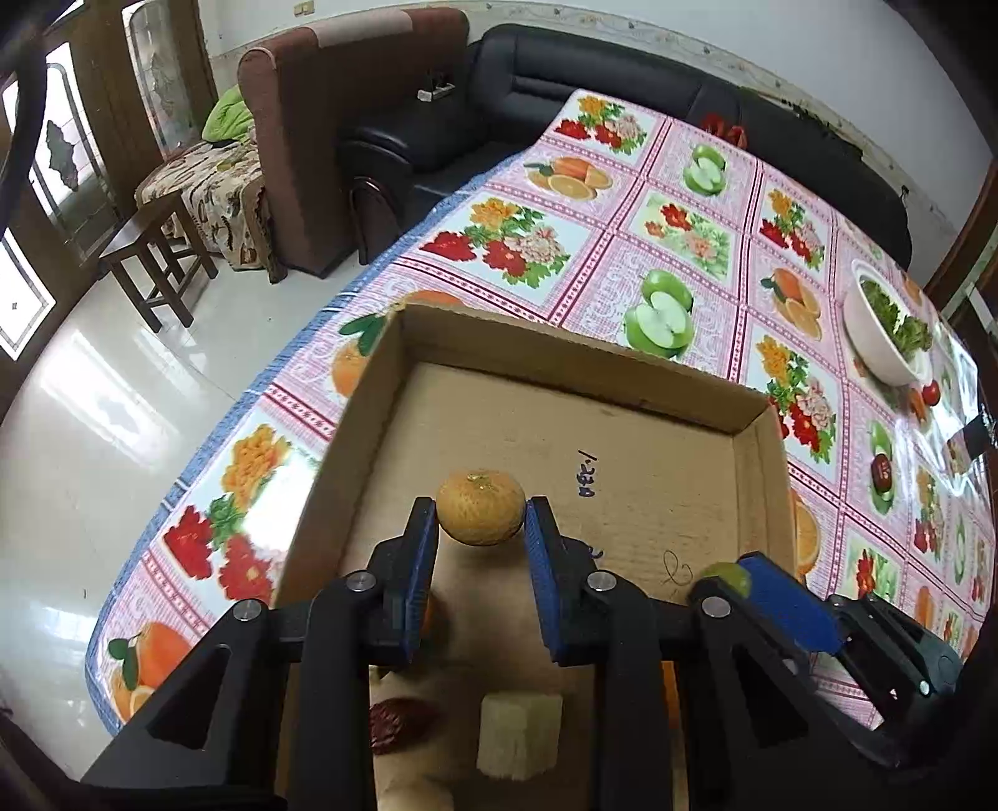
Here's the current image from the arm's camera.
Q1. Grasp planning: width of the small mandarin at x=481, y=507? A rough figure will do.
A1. 3cm

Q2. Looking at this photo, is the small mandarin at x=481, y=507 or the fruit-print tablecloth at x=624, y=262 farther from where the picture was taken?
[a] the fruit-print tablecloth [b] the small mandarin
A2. [a] the fruit-print tablecloth

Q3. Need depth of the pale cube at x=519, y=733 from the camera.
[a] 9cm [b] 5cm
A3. [a] 9cm

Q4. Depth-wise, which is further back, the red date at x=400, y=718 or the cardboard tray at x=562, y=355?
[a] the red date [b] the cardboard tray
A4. [b] the cardboard tray

